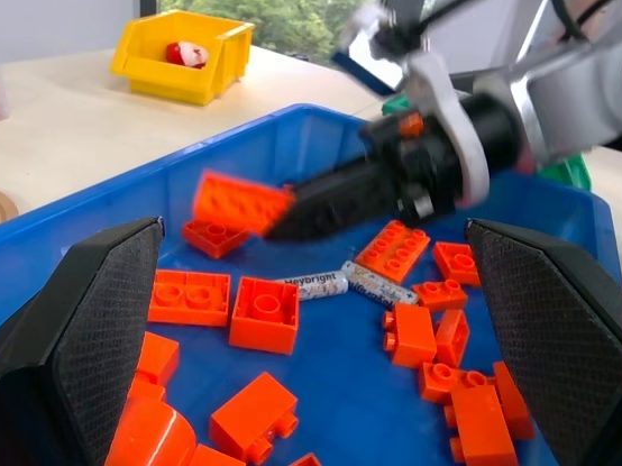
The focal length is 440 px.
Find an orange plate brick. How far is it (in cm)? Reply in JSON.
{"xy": [258, 414], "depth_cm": 17.2}
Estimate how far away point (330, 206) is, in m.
0.225
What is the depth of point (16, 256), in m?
0.185
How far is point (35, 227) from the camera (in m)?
0.189
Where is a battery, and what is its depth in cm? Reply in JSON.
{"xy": [368, 283], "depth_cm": 25.6}
